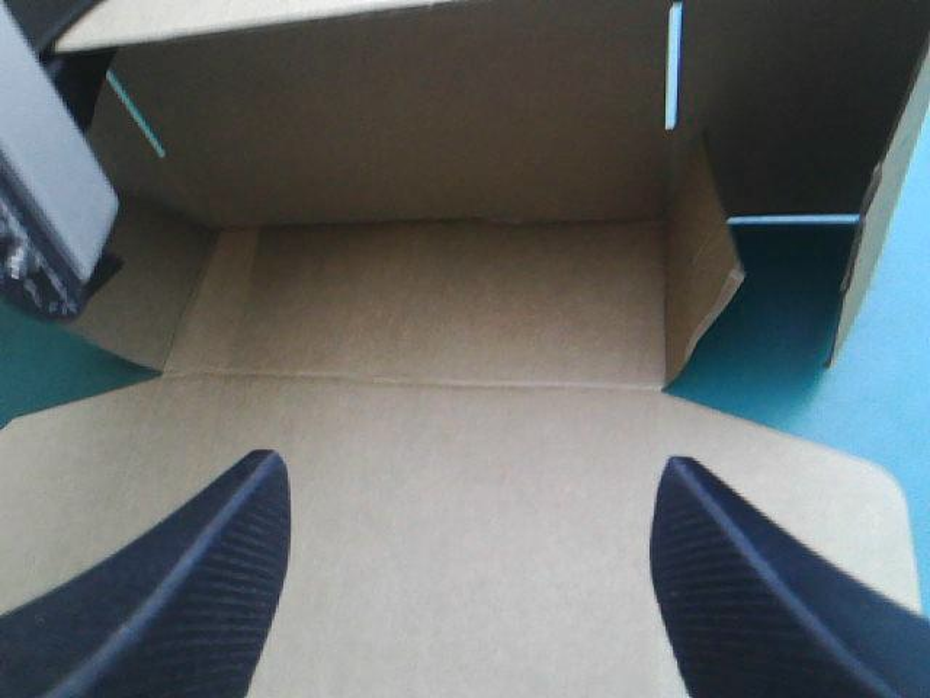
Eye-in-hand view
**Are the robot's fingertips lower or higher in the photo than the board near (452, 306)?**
lower

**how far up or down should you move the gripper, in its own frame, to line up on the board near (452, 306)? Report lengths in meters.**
0.062 meters down

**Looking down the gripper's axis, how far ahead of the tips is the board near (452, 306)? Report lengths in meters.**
0.268 meters

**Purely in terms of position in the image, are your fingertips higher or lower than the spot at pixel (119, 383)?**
lower

